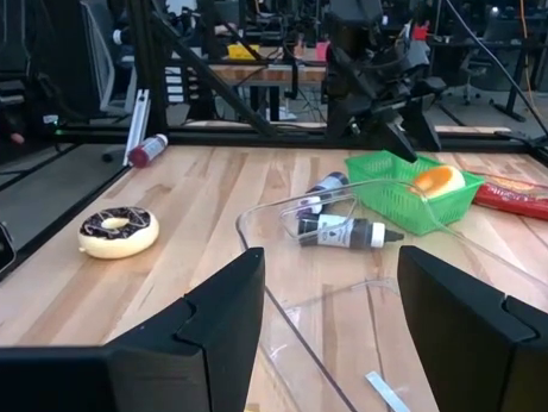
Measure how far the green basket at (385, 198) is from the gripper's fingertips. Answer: approximately 39.2 cm
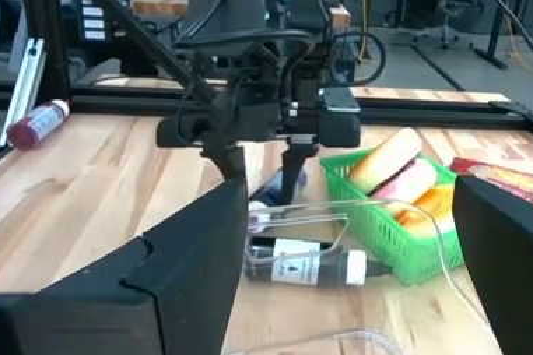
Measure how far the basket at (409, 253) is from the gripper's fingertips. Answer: approximately 28.4 cm
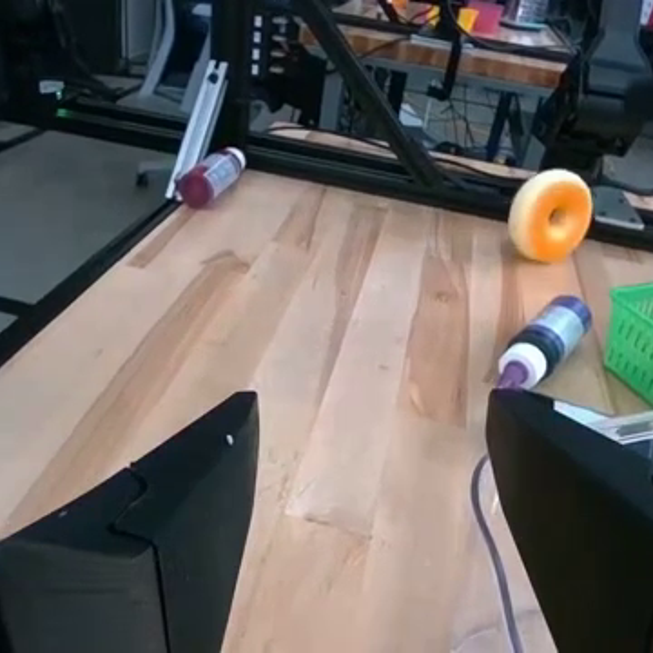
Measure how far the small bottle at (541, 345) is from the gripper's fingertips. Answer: approximately 30.4 cm
